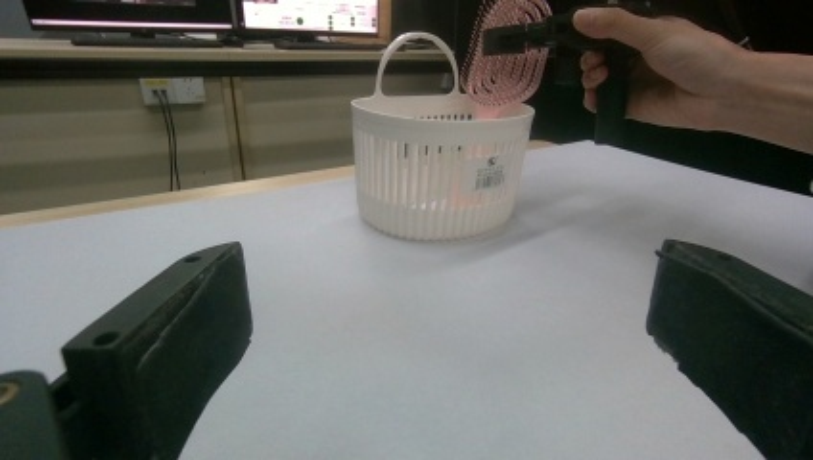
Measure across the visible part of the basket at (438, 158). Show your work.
True span: about 14.0 cm
Edge pixels: (353, 122), (522, 158)
Span in the image = sqrt((522 - 353)^2 + (158 - 122)^2) = 173 px
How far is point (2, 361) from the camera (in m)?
0.209
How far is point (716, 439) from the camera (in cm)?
18.6
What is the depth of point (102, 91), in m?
1.158
